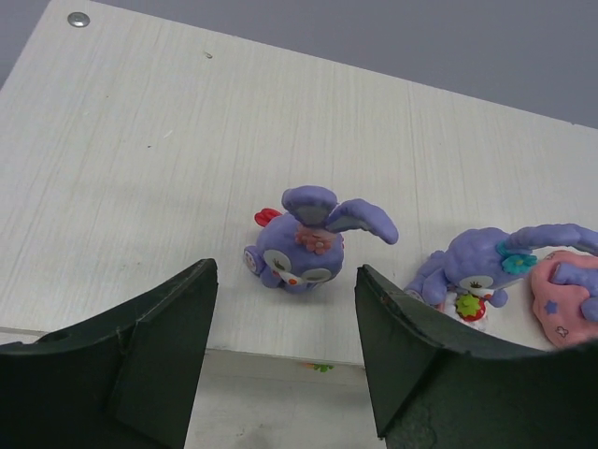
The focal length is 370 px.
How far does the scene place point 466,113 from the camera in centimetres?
26.8

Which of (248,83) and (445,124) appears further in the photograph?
(445,124)

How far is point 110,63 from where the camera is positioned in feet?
0.700

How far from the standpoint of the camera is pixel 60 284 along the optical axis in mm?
161

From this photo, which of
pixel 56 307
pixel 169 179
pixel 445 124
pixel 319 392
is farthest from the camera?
pixel 319 392

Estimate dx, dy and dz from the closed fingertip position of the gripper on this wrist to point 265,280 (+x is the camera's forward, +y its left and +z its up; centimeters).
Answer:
(2.8, 1.0, -0.8)

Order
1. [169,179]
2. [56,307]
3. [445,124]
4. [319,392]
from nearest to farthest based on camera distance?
[56,307] → [169,179] → [445,124] → [319,392]

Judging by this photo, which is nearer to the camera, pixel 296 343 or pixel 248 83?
pixel 296 343

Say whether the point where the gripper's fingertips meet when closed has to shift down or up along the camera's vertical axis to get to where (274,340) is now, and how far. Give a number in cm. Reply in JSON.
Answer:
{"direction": "down", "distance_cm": 3.5}

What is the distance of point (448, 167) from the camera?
0.243 meters

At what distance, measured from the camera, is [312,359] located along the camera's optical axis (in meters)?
0.174

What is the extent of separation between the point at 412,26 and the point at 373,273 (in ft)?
0.612

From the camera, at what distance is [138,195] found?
0.610ft

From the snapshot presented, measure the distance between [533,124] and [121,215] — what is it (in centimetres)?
29.6

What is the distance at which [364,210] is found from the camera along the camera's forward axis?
116mm

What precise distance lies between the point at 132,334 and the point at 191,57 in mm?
202

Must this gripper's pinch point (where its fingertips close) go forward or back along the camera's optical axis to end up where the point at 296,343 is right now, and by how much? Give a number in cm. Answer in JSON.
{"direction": "forward", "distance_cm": 2.5}

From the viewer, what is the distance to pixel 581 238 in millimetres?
132

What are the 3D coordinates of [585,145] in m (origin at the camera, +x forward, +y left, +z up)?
(0.284, -0.226, 0.065)

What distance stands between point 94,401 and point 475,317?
16.3 cm

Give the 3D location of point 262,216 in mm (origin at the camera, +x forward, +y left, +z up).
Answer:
(170, 16, 6)

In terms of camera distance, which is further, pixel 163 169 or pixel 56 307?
pixel 163 169

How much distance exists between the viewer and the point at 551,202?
251 millimetres

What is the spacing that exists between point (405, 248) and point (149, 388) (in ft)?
0.521

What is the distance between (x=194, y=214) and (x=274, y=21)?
0.140 metres

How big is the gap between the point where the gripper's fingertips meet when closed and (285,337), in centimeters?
4.3

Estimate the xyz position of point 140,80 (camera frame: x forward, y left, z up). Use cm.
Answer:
(21.4, 9.2, 8.7)
